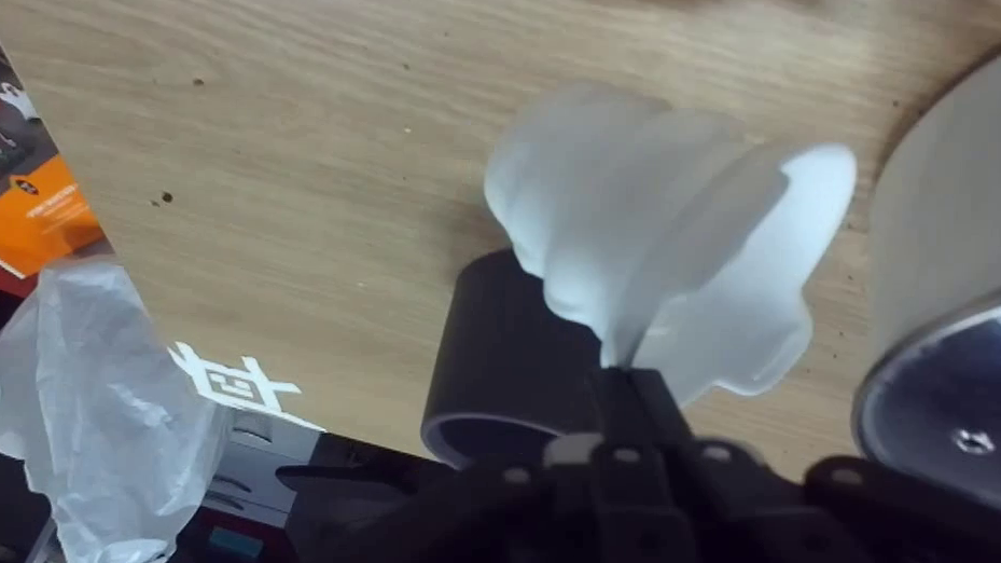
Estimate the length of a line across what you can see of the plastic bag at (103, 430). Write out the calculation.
Real size: about 28.7 cm
Edges: (16, 312), (179, 532)
Apparent size = sqrt((179 - 16)^2 + (532 - 312)^2) = 274 px
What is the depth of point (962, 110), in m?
0.21
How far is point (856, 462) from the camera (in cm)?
12.3
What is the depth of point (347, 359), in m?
0.49
